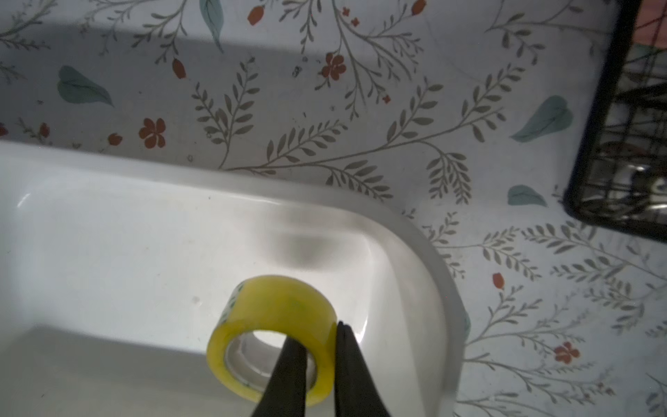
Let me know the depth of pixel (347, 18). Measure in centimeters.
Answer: 12.2 centimetres
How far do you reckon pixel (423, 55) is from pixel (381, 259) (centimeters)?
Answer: 10.6 centimetres
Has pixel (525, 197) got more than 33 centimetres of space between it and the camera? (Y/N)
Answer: N
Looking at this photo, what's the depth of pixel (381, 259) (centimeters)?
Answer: 13.9 centimetres
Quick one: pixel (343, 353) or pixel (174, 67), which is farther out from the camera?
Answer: pixel (174, 67)
